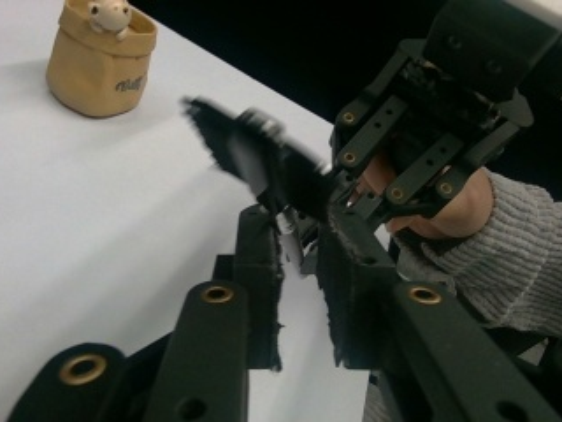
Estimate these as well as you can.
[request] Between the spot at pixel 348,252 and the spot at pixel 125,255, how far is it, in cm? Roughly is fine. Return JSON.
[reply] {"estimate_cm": 19}
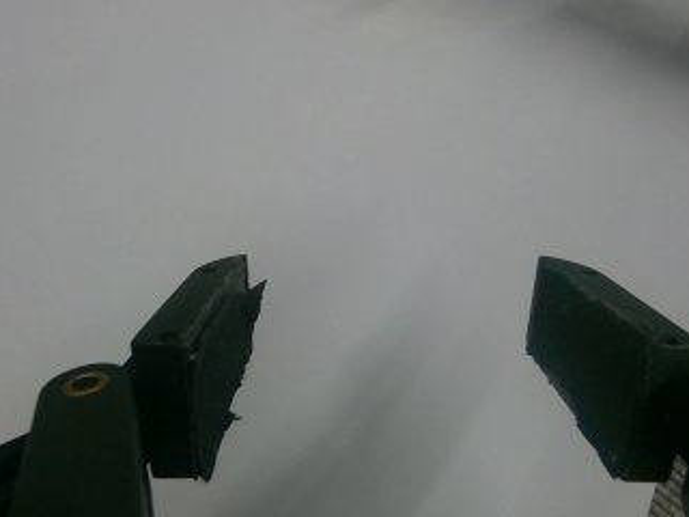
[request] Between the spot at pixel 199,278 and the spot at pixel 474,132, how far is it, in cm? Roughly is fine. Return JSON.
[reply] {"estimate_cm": 22}
